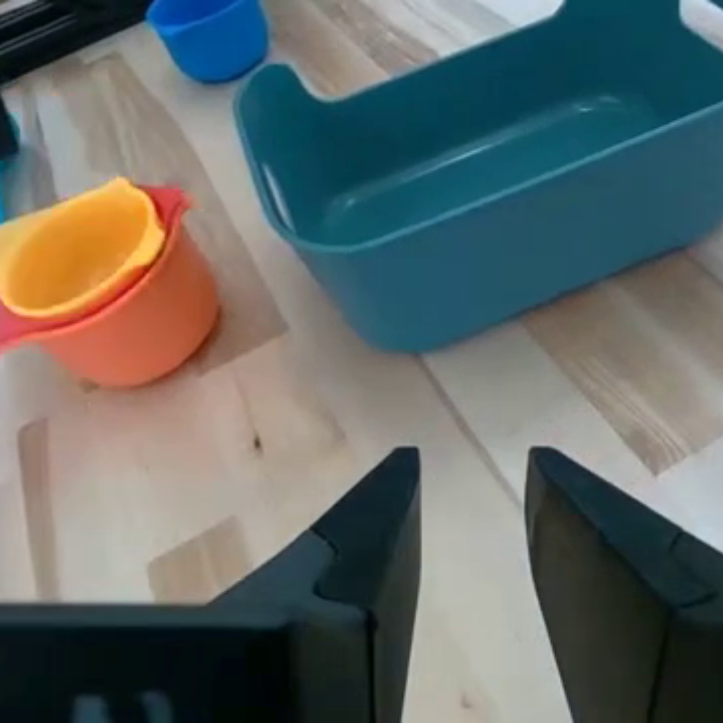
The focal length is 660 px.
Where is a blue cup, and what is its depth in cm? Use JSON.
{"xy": [211, 31], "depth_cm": 42.7}
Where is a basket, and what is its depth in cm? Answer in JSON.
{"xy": [547, 131], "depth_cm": 34.2}
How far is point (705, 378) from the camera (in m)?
0.245
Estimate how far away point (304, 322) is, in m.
0.301
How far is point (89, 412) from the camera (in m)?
0.296
